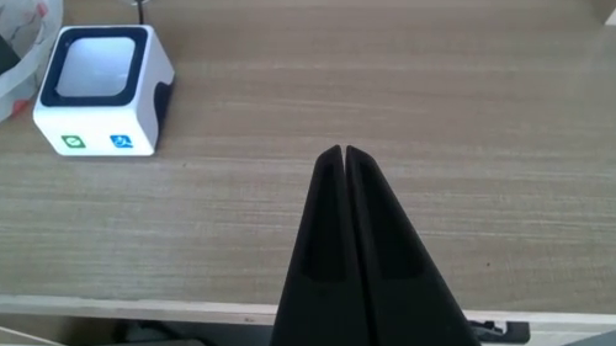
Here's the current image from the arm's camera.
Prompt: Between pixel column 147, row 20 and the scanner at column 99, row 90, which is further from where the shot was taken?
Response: pixel column 147, row 20

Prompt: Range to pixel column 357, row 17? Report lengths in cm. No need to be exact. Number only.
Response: 51

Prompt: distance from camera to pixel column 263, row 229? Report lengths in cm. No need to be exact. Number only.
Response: 35

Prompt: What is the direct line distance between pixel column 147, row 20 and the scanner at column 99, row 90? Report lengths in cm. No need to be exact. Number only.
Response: 19

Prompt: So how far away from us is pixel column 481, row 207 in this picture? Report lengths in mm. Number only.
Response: 365

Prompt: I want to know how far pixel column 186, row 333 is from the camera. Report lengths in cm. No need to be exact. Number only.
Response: 98

